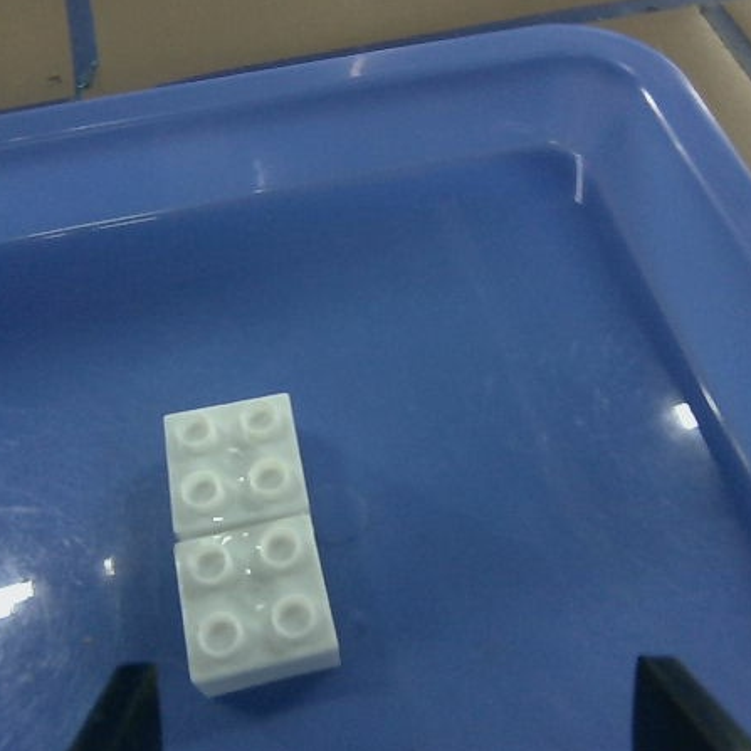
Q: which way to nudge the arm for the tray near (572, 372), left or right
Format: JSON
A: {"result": "right"}
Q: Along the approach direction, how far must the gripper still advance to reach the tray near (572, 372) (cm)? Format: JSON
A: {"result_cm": 7.1}
